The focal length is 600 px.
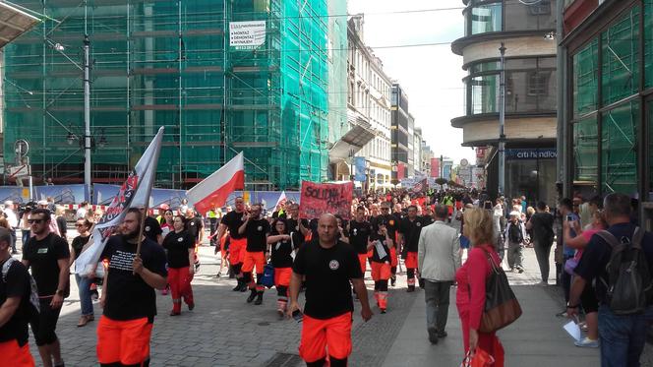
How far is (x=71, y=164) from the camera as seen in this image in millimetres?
33031

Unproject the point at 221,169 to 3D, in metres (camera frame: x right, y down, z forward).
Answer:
(-2.02, -0.27, 11.51)

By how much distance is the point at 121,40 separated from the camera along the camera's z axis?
32031mm

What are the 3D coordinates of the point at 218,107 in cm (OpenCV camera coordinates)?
(-552, -388, 3058)

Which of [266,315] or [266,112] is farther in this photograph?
[266,112]

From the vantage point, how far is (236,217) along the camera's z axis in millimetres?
11188

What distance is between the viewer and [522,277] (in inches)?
521

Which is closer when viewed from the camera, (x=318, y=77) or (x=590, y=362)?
(x=590, y=362)

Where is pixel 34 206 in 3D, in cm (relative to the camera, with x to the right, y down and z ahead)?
(-771, 60, 1579)

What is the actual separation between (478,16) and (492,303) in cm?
3061

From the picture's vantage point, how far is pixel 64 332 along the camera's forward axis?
8.24m

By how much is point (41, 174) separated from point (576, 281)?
33.0 meters

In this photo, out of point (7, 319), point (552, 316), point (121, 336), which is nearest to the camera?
point (7, 319)

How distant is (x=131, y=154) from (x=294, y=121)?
9021 millimetres

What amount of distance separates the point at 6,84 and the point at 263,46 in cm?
1489

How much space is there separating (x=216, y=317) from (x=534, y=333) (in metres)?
4.67

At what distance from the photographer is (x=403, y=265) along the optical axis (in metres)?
16.9

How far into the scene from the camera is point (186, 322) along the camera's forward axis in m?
8.90

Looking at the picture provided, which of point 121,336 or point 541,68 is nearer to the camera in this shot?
point 121,336

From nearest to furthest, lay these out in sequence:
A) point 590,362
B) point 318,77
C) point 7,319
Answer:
point 7,319 → point 590,362 → point 318,77

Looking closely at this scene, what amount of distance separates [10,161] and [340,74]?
86.0 ft

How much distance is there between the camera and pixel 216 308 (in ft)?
32.7

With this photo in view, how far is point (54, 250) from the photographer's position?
6.18 meters
